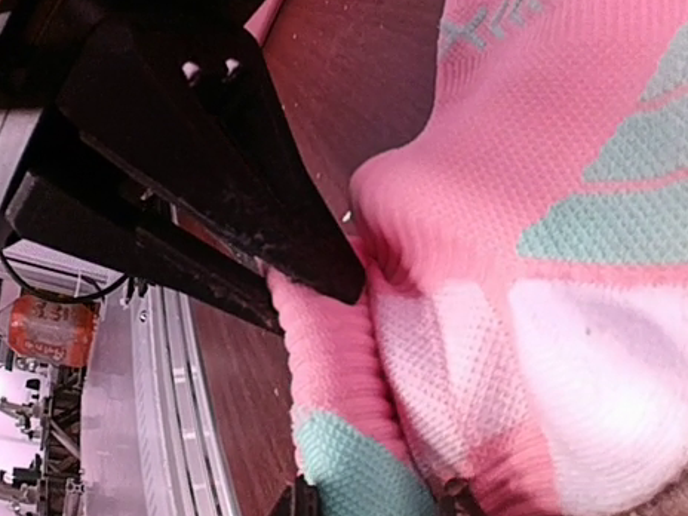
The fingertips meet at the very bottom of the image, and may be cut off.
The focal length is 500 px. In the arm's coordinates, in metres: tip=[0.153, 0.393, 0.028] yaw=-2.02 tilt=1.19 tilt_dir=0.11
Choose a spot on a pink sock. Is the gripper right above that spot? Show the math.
Pink sock: pixel (550, 321)
Going straight down, the gripper lands at: (377, 501)
Error right in the picture ≈ 0.040 m
Error up in the picture ≈ 0.029 m
Picture right, in the arm's axes = (cos(yaw), sin(yaw)) = (cos(-2.02), sin(-2.02)) = (-0.434, -0.901)
Picture up, in the arm's axes = (-sin(yaw), cos(yaw)) = (0.901, -0.434)
Move = error right * picture right + error up * picture up = 0.040 * (-0.434, -0.901) + 0.029 * (0.901, -0.434) = (0.009, -0.049) m
New position = tip + move = (0.153, 0.393) + (0.009, -0.049) = (0.162, 0.344) m
Distance to move = sqrt(0.009^2 + (-0.049)^2) = 0.050 m
Lined up (within 0.02 m)? 0.050 >= 0.02, so no
